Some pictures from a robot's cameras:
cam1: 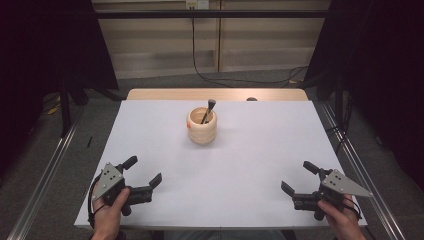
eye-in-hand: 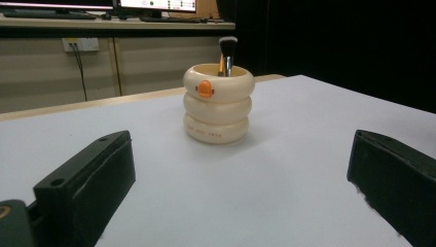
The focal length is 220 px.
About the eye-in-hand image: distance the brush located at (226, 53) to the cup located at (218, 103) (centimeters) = 9.2
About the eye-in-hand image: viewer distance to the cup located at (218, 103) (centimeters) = 29.7
